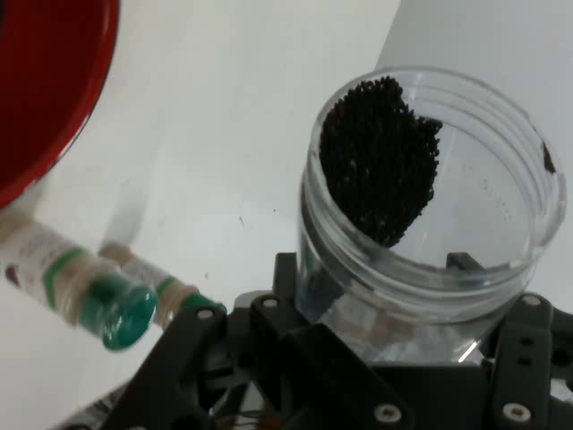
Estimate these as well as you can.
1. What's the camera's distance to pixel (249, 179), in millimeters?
Around 570 mm.
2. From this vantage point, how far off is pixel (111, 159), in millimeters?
I'd estimate 372 mm.
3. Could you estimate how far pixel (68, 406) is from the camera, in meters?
Close to 0.450 m.
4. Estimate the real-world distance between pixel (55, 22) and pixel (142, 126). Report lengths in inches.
Roughly 5.7 in in a straight line.
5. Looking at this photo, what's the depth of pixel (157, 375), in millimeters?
It's about 111 mm away.
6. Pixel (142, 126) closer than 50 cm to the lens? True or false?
True.
